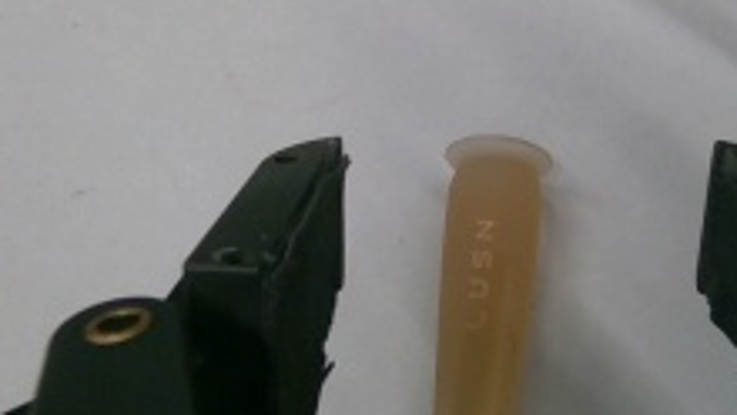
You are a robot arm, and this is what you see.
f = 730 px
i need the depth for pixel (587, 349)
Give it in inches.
5.3 inches

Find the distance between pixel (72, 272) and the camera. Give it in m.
0.159 meters

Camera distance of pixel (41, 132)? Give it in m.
0.176 meters

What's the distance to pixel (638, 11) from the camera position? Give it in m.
0.159 meters

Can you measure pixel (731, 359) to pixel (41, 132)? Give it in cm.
15.5 centimeters

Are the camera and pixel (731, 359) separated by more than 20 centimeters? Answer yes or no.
no

